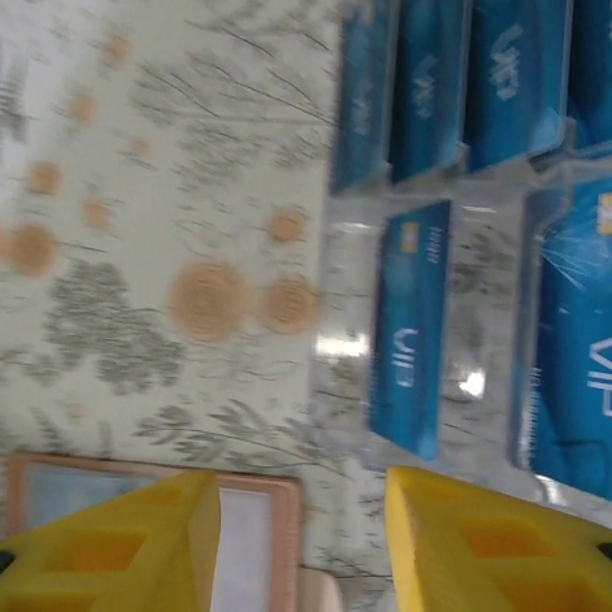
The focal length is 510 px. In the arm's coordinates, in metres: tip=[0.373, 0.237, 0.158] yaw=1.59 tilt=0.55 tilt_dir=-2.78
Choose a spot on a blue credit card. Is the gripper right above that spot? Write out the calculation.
Blue credit card: pixel (519, 63)
Spot straight below the gripper: (363, 400)
Error right in the image ≈ 0.057 m
Error up in the image ≈ 0.111 m
Image right, in the arm's axes = (cos(yaw), sin(yaw)) = (cos(1.59), sin(1.59)) = (-0.019, 1.000)
Image up, in the arm's axes = (-sin(yaw), cos(yaw)) = (-1.000, -0.019)
Move = error right × image right + error up × image up = 0.057 × (-0.019, 1.000) + 0.111 × (-1.000, -0.019) = (-0.112, 0.055) m
Goal = tip + move = (0.373, 0.237) + (-0.112, 0.055) = (0.261, 0.292) m
Length of the move = √((-0.112)² + 0.055²) = 0.125 m
Lined up (within 0.02 m)? 0.125 ≥ 0.02, so no
